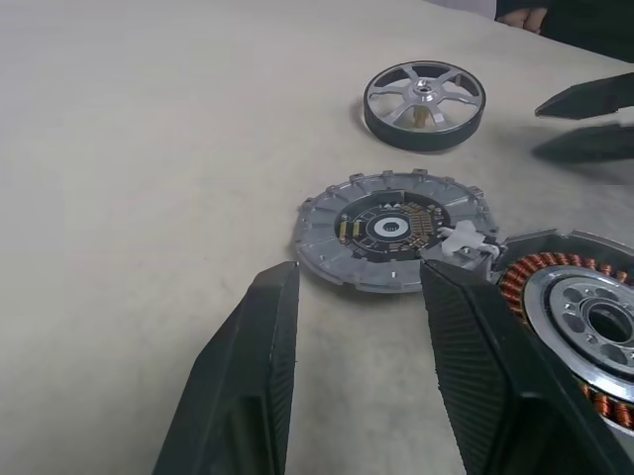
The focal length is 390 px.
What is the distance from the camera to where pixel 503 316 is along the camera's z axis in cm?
7.0

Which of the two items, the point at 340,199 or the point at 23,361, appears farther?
the point at 340,199

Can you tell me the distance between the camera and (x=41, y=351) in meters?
0.125

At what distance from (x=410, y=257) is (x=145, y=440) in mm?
104

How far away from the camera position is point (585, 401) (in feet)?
0.197

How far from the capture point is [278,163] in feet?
0.730

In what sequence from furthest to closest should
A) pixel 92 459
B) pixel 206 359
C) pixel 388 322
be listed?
pixel 388 322
pixel 92 459
pixel 206 359

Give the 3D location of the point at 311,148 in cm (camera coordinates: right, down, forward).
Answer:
(-0.3, -5.4, 23.8)

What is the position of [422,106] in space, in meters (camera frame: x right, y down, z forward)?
(0.066, -0.082, 0.242)

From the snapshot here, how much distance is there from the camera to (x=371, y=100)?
0.272 metres

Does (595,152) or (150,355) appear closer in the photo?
(150,355)

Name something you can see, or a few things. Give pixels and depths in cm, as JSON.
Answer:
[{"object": "lid", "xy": [391, 231], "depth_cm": 16.1}]

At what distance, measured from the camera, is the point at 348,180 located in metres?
0.211

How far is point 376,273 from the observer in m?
0.136

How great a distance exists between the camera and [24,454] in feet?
0.331

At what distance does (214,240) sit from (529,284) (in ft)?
0.415

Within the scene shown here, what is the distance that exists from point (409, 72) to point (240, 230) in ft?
0.528
